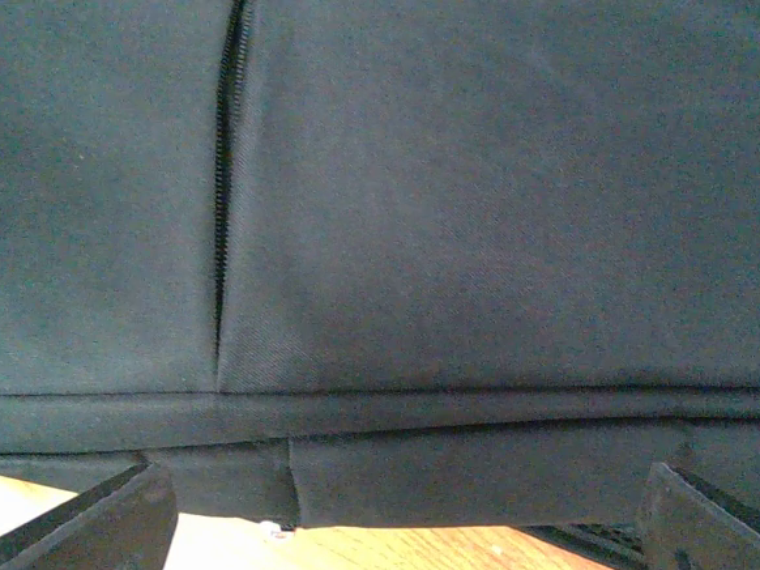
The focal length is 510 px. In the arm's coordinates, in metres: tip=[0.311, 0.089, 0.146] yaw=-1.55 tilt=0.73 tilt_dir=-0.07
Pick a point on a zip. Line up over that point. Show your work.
Zip: pixel (229, 169)
Where the gripper would land: (390, 479)
Gap right in the picture ~ -0.050 m
Gap up in the picture ~ 0.087 m
Picture right, in the arm's axes = (cos(yaw), sin(yaw)) = (cos(-1.55), sin(-1.55)) = (0.021, -1.000)
Picture up, in the arm's axes = (-sin(yaw), cos(yaw)) = (1.000, 0.021)
Move = gap right * picture right + gap up * picture up = -0.050 * (0.021, -1.000) + 0.087 * (1.000, 0.021) = (0.086, 0.052) m
Goal = tip + move = (0.311, 0.089) + (0.086, 0.052) = (0.397, 0.141) m
Distance to move = sqrt(0.086**2 + 0.052**2) = 0.100 m
Lined up before moving (within 0.02 m)? 0.100 >= 0.02, so no
